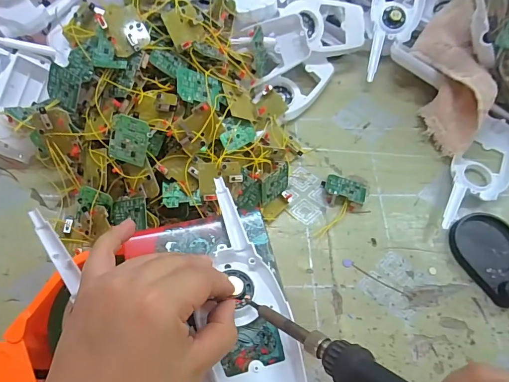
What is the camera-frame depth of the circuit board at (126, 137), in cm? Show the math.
Edges: (133, 117), (125, 163)
True size across the line of sight ≈ 4.2 cm
Size in the image = sqrt((133 - 125)^2 + (163 - 117)^2) = 47 px
Focal length ≈ 380 px
Distance from the camera = focal length * true size / size in the image = 380 * 4.2 / 47 = 34.0 cm
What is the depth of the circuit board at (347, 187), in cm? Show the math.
Edges: (322, 182), (366, 196)
True size across the line of sight ≈ 4.9 cm
Size in the image = sqrt((366 - 322)^2 + (196 - 182)^2) = 46 px
Distance from the camera = focal length * true size / size in the image = 380 * 4.9 / 46 = 40.5 cm
